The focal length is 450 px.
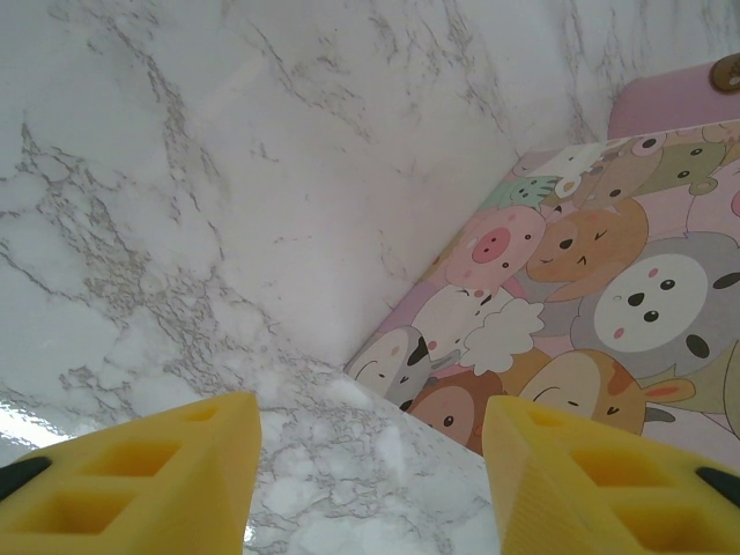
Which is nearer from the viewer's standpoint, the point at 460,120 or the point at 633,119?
the point at 460,120

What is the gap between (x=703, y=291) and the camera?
16.7 cm

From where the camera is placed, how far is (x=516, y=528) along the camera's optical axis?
7.5 cm

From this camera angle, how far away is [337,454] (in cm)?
27.6

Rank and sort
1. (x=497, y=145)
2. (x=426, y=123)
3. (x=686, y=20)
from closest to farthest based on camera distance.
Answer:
(x=426, y=123) → (x=497, y=145) → (x=686, y=20)

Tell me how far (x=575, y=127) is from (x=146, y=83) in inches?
12.21

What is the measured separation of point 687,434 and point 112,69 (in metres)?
0.254

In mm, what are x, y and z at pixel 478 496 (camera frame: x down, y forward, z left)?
(172, 351, -86)

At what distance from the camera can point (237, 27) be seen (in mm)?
213

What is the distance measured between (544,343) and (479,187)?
14.5cm

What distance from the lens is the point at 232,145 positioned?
0.719 ft

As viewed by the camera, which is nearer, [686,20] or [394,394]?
[394,394]

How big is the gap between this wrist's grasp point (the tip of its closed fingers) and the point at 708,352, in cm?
12.8

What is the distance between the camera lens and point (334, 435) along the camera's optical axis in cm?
27.3

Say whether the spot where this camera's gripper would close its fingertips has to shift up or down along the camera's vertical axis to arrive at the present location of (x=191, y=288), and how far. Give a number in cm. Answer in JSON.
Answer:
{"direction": "up", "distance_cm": 2.4}

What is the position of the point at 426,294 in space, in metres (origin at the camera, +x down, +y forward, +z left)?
(0.011, 0.273, -0.035)

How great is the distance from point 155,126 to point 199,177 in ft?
0.093

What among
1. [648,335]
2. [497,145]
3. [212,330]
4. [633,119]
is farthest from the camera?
[633,119]

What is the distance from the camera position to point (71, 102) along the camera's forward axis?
0.600 feet

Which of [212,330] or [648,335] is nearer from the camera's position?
[648,335]

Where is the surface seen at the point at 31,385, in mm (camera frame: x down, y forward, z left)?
(46, 188, 142)

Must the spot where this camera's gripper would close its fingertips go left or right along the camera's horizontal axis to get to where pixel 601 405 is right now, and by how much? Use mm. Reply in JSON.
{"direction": "right", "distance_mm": 84}

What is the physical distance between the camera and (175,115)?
20.4 cm

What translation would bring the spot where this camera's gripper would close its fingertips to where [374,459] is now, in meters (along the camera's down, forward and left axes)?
(0.089, 0.196, -0.003)

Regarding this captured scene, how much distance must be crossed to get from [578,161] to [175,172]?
0.767ft

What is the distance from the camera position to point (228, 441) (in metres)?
0.075

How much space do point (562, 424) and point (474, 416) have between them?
0.123 metres
